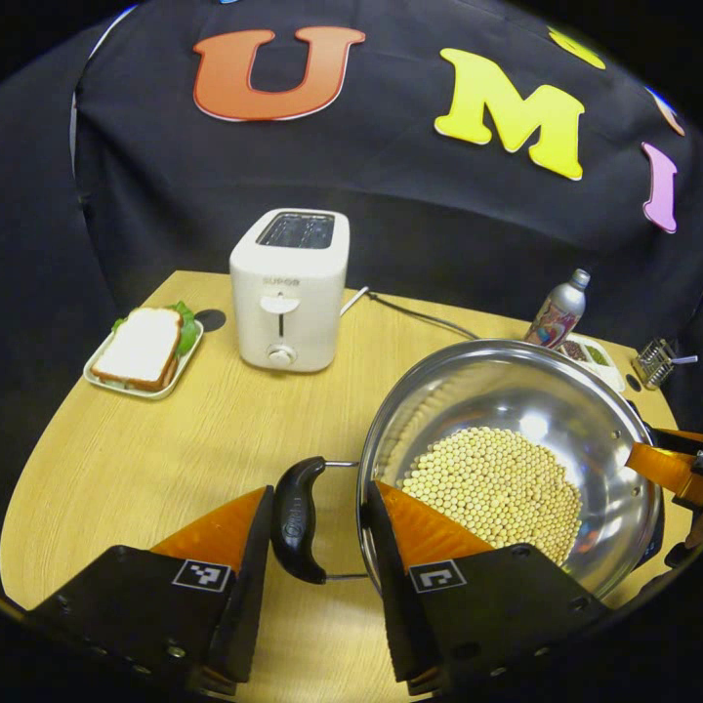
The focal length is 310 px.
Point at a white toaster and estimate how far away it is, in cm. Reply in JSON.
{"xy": [289, 288], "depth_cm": 29.1}
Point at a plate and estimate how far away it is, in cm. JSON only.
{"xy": [130, 391], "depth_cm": 31.6}
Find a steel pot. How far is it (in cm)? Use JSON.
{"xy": [538, 391], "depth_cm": 23.1}
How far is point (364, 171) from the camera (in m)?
0.477
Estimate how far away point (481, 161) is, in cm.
43.8
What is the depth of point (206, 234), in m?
0.556
